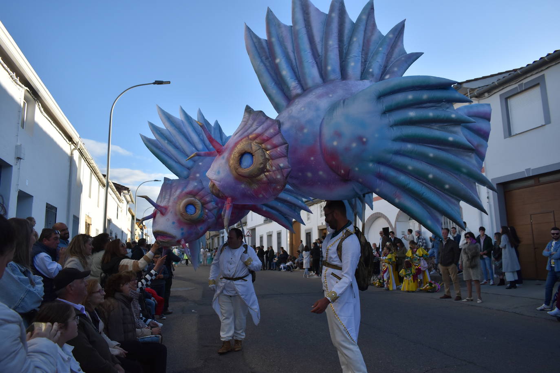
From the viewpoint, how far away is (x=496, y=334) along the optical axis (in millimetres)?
6172

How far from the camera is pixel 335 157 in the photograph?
3.63 m

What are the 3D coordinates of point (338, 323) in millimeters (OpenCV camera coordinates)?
(485, 1143, 3621)

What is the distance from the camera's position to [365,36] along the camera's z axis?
4289 millimetres

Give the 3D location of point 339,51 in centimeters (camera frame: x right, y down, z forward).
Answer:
(56, -127, 409)

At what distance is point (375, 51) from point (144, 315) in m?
3.92

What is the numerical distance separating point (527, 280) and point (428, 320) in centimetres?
651

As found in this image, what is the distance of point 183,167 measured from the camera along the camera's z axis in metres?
6.04

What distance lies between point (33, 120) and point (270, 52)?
34.2 feet

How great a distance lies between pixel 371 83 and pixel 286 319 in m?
4.97

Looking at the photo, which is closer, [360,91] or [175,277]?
[360,91]

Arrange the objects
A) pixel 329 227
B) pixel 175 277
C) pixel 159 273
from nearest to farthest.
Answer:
1. pixel 329 227
2. pixel 159 273
3. pixel 175 277

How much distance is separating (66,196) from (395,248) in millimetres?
11824

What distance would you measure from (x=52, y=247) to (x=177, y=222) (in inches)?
56.0

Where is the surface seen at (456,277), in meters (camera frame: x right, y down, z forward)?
(3.93, 2.03, 9.64)

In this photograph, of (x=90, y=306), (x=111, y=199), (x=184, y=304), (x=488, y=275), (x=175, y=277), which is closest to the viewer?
(x=90, y=306)

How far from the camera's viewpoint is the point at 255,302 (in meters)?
5.80

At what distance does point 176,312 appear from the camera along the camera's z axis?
899 cm

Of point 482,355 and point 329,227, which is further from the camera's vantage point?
point 482,355

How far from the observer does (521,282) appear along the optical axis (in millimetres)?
11414

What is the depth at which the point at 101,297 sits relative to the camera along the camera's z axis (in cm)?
353

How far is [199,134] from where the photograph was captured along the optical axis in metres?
6.25

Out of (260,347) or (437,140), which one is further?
(260,347)
